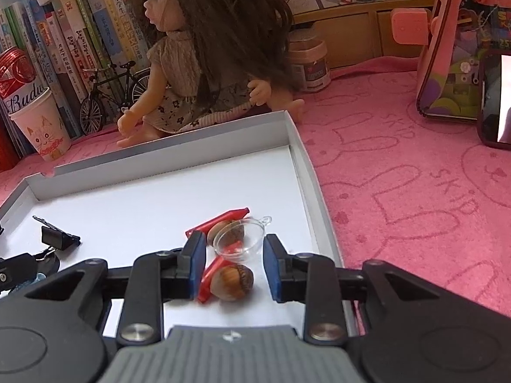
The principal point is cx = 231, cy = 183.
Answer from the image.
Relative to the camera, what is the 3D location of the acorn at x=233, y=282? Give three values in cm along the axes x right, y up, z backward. (0.0, -6.3, -16.2)
